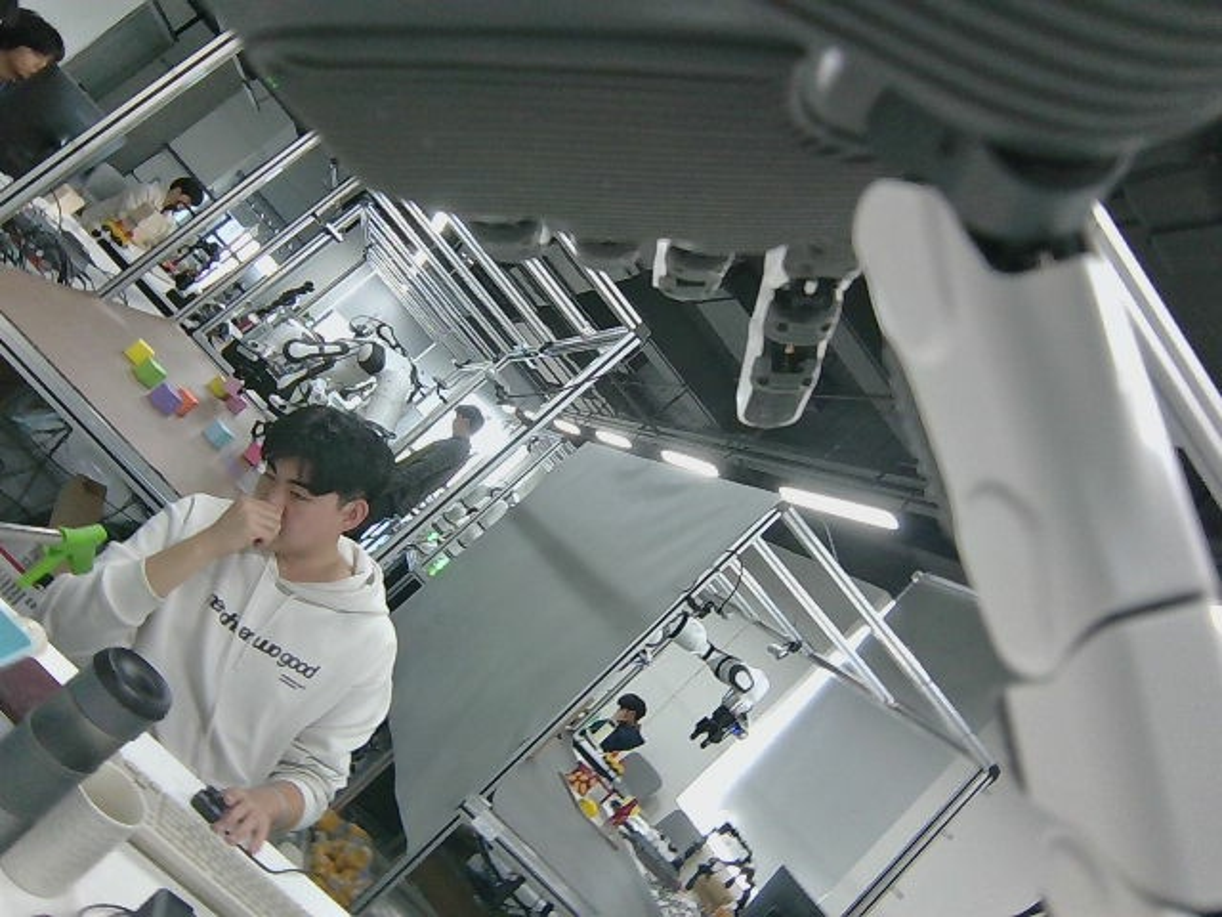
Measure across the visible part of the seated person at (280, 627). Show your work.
True size ≈ 50.3 cm
Edge pixels: (187, 497), (364, 744)
Apparent size = √((364 - 187)² + (744 - 497)²) = 304 px
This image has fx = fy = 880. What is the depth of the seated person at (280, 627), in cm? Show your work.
Distance from the camera = focal length × true size / apparent size = 880 × 50.3 / 304 = 145.6 cm
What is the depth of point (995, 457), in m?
0.072
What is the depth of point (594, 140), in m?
0.083
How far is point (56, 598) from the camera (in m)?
1.281
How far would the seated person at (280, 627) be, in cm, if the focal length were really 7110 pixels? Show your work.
Distance from the camera = focal length × true size / apparent size = 7110 × 50.3 / 304 = 1176.4 cm
